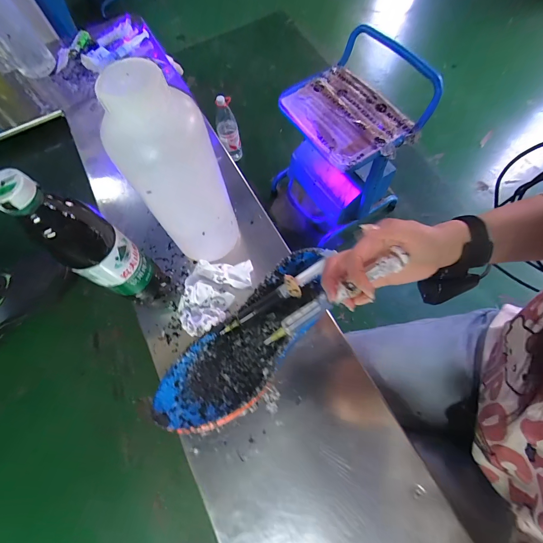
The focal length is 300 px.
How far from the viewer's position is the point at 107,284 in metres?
0.36

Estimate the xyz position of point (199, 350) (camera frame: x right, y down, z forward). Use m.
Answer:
(-0.091, 0.099, 0.379)

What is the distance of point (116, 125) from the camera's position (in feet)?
0.79

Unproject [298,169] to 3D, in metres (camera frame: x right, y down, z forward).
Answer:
(0.113, -0.425, 1.259)

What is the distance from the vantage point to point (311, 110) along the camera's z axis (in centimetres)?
95.2

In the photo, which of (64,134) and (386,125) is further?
(386,125)

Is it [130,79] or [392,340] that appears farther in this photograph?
[392,340]

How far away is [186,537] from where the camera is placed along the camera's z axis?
1.150ft

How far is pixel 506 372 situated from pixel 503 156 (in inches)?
70.34

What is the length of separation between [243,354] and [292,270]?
12.5 centimetres

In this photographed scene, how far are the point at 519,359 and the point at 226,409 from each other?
0.975ft

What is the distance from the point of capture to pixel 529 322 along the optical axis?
0.888 feet

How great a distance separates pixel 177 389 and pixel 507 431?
0.34 metres

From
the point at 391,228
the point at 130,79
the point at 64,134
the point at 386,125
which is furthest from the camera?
the point at 386,125

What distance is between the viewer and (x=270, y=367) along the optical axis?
351 mm

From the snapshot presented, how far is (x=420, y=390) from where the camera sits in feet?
1.42

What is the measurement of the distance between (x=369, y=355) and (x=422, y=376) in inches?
2.99

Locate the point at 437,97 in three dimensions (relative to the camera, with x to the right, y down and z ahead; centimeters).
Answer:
(48.0, -50.3, 87.0)

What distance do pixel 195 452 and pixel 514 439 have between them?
324mm

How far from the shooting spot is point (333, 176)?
43.45 inches

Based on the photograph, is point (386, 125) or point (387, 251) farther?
point (386, 125)

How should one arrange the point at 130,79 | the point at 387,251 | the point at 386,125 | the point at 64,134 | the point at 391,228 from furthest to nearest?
the point at 386,125 > the point at 64,134 > the point at 387,251 > the point at 391,228 > the point at 130,79

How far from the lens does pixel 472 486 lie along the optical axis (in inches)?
15.26
